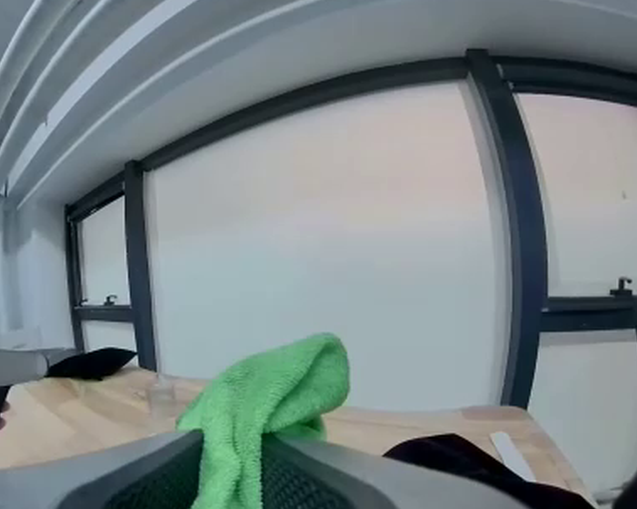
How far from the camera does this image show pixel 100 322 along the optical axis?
1260 mm

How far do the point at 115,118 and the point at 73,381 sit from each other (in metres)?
1.119

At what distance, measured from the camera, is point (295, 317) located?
95.7cm

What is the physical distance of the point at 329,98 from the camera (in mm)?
949

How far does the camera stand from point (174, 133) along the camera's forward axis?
104.0cm

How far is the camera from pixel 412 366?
2.756 ft

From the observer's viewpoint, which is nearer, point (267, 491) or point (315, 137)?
point (267, 491)

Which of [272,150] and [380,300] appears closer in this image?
[380,300]

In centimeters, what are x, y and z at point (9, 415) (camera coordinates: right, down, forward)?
(-70.7, 35.9, 22.5)

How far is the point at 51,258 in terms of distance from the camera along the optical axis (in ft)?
3.939

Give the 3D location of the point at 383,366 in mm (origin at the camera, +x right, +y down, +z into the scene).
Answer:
(243, 378, 863)

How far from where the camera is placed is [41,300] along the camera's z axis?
1.075 meters

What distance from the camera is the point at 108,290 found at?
1287 mm

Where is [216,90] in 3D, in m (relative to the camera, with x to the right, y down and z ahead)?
(-0.334, -0.634, 0.853)

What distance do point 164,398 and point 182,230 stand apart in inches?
35.66

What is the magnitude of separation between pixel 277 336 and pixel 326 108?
90.2cm

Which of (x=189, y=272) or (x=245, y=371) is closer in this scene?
(x=245, y=371)

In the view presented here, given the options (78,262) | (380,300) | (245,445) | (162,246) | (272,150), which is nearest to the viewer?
(245,445)

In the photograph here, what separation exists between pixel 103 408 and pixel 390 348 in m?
0.890

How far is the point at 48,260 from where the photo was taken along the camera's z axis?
1176 mm

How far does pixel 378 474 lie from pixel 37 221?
2280 mm

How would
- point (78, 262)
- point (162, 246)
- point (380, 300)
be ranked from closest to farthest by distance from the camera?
point (380, 300) < point (162, 246) < point (78, 262)

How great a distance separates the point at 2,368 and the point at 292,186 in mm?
981
